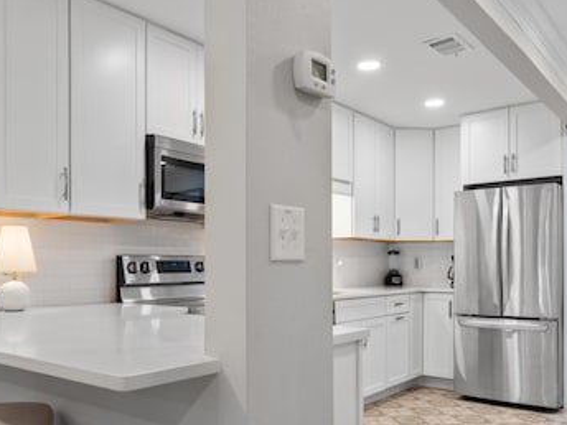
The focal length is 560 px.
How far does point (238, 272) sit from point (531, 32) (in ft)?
8.49

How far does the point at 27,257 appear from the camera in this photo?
2.55m

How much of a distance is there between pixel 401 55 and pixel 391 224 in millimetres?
2139

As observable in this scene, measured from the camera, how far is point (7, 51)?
243cm

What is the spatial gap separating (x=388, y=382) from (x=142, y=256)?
243 cm

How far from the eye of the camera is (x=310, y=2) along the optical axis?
1362 mm

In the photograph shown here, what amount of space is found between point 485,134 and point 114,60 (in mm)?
3215

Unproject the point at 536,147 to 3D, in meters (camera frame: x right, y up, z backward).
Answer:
(1.97, 0.49, -4.61)

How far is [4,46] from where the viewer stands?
2418 mm

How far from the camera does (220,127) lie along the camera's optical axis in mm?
1182

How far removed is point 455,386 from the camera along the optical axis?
15.4 ft

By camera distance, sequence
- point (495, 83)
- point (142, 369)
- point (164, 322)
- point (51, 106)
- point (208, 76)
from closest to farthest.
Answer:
point (142, 369) < point (208, 76) < point (164, 322) < point (51, 106) < point (495, 83)

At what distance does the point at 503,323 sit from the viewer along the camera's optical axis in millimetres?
4485

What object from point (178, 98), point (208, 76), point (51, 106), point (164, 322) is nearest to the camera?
point (208, 76)

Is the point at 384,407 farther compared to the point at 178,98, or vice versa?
the point at 384,407

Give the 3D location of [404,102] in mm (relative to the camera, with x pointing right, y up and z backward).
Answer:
(965, 870, -4700)

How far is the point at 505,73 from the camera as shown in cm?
396

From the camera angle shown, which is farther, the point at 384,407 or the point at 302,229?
the point at 384,407

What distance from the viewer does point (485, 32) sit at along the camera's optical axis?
2668mm

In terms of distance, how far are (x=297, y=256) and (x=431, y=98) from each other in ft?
11.9

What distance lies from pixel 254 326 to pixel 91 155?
75.9 inches

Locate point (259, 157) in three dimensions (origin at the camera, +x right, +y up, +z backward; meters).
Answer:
(-0.05, 0.11, -1.16)

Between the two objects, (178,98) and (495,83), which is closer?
(178,98)
